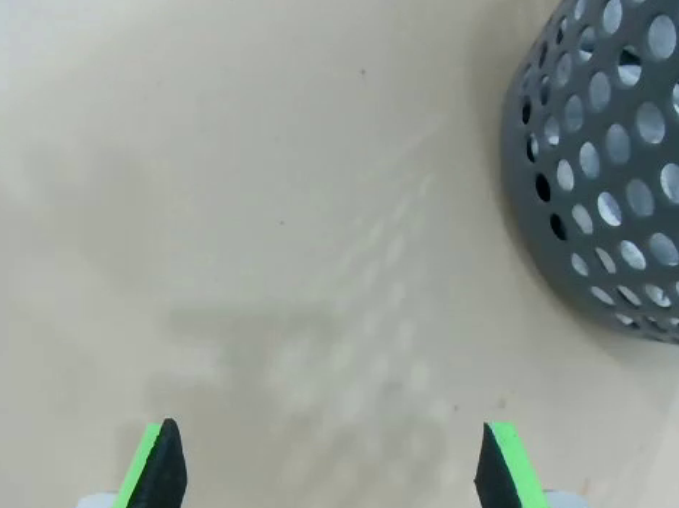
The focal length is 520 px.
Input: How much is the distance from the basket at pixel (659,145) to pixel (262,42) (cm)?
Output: 20.7
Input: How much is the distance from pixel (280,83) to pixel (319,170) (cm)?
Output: 5.3
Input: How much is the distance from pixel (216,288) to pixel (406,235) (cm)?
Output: 9.8
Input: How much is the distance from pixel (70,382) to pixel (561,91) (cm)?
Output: 25.7
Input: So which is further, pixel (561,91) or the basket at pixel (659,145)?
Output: pixel (561,91)
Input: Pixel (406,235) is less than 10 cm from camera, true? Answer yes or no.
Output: No.
